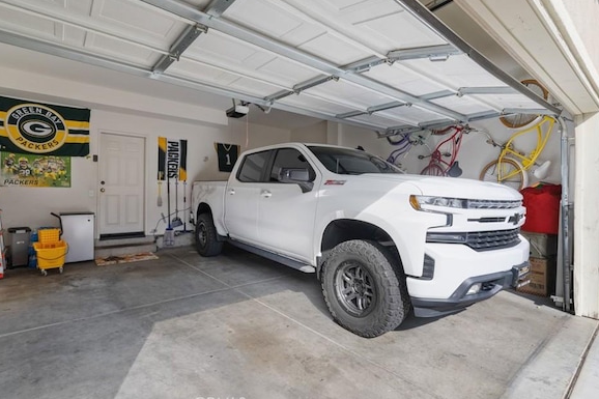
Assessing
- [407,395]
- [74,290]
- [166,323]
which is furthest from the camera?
[74,290]

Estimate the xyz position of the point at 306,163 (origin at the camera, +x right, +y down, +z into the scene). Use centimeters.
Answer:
(7, -42, 353)

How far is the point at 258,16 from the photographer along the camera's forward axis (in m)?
2.13

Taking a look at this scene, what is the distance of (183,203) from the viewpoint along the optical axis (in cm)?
686

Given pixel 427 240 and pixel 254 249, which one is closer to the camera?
pixel 427 240

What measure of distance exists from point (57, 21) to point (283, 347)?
9.88 feet

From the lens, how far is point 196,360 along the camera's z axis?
2254 millimetres

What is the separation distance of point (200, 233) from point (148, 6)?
13.7ft

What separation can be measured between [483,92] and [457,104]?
0.62 metres

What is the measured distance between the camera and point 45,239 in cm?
445

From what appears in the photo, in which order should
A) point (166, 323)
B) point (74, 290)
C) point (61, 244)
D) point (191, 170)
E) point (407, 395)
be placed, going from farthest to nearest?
1. point (191, 170)
2. point (61, 244)
3. point (74, 290)
4. point (166, 323)
5. point (407, 395)

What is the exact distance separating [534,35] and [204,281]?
13.4 feet

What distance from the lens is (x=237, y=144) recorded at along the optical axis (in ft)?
25.5

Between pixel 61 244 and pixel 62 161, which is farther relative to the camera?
pixel 62 161

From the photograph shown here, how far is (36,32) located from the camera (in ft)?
7.56

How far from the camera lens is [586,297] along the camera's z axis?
3.47 metres

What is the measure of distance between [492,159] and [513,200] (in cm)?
255

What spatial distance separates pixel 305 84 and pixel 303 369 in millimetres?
2852

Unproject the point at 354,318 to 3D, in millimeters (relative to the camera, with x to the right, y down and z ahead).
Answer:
(484, 1050, 2735)

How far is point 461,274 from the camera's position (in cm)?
227

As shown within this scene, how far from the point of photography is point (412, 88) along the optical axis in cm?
355

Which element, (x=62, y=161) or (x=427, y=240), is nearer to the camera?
(x=427, y=240)

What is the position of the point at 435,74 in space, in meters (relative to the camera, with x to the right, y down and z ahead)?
(1.37, -1.27, 3.10)
